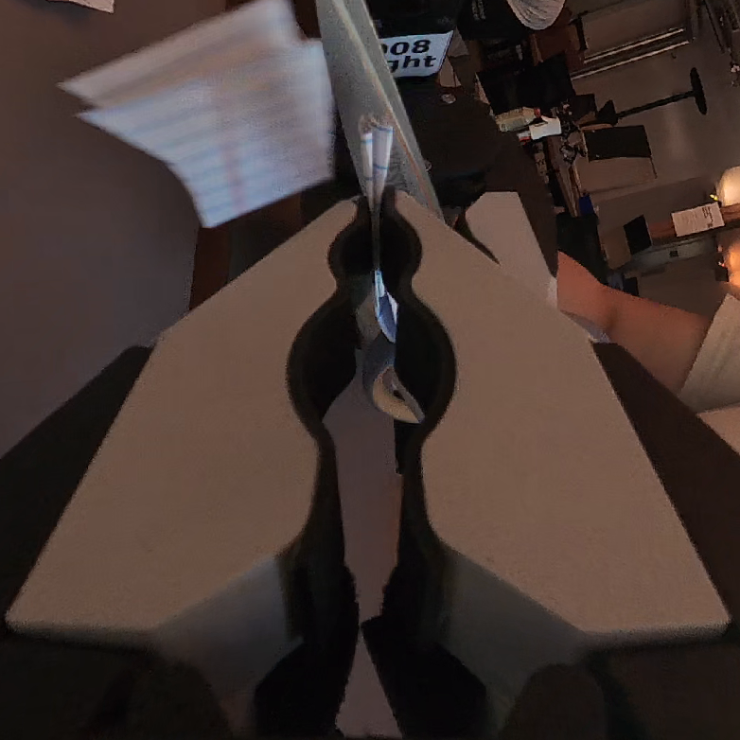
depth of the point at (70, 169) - 8.4 in
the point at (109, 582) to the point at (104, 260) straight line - 6.6 in
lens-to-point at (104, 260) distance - 8.7 in
